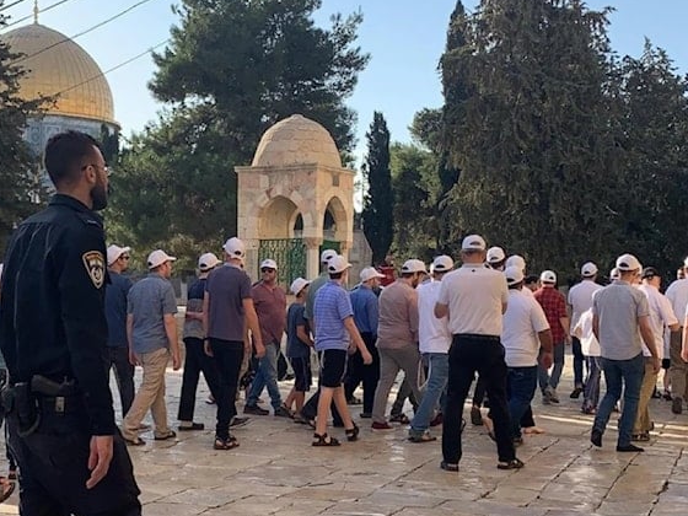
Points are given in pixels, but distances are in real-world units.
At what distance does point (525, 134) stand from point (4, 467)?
27.1 metres

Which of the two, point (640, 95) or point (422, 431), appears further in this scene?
point (640, 95)

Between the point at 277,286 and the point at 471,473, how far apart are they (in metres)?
4.11

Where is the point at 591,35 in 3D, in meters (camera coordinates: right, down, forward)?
(7.56, -6.85, 33.94)

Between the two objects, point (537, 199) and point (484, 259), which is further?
point (537, 199)

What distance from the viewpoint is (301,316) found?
1113cm

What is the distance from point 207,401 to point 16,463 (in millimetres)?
9330

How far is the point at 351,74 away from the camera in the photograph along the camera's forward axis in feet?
137

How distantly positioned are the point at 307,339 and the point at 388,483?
3677 mm

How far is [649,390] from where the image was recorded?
31.5 ft

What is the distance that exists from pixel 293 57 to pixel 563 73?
450 inches

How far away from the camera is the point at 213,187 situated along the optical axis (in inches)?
1440

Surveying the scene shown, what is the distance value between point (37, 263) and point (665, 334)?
9.13 meters

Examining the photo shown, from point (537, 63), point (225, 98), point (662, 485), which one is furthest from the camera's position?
point (225, 98)

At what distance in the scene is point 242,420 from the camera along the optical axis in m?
10.4

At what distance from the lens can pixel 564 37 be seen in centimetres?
3328

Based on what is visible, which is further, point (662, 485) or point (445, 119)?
point (445, 119)

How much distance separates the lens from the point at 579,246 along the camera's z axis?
3305 cm

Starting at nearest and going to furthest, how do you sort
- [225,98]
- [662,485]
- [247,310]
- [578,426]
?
[662,485] < [247,310] < [578,426] < [225,98]

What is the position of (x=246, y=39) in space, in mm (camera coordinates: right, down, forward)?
(-3579, -7990, 39254)

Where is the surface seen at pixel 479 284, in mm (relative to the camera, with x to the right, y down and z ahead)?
(969, 191, 7842)

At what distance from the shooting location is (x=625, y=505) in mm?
6864

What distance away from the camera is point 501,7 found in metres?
33.7
